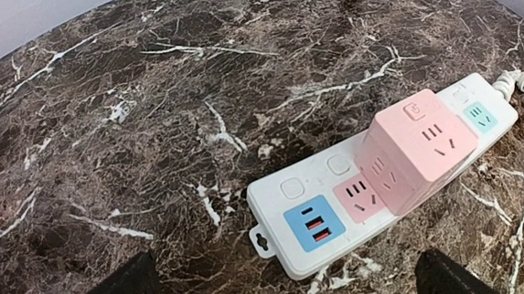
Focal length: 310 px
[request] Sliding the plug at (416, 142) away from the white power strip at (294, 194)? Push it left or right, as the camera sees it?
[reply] right
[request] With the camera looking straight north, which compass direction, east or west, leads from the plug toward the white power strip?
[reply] west
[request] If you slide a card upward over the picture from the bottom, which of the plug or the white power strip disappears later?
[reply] the plug
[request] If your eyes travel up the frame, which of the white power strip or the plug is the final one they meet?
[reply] the plug
